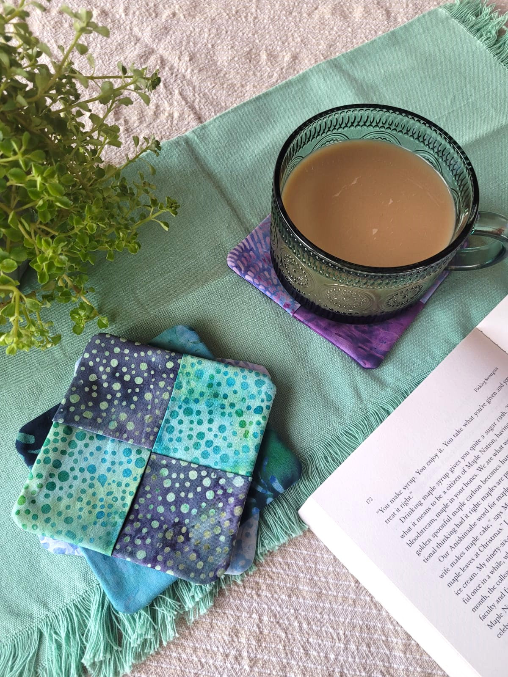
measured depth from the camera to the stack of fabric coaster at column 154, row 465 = 442 mm
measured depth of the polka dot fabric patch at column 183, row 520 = 435 mm
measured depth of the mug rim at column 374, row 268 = 418 mm
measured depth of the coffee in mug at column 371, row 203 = 460 mm
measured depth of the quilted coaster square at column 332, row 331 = 483 mm
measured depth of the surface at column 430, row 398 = 463 mm
